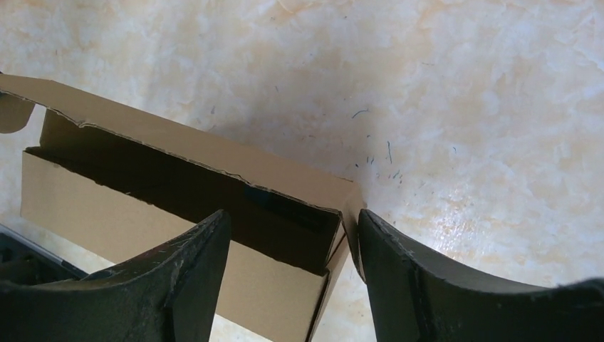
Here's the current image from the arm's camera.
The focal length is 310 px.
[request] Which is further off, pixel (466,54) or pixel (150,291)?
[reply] Of pixel (466,54) and pixel (150,291), the one with the larger depth is pixel (466,54).
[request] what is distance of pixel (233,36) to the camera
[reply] Pixel (233,36) has a depth from the camera of 382 millimeters.
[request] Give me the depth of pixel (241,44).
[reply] The camera sees pixel (241,44) at a depth of 380 millimeters.
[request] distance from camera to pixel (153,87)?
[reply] Along the camera's viewing axis, pixel (153,87) is 422 millimeters out.
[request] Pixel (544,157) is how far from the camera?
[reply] Relative to the camera, pixel (544,157) sits at a depth of 299 millimeters.
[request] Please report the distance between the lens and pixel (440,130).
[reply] From the lens, pixel (440,130) is about 324 millimeters away.
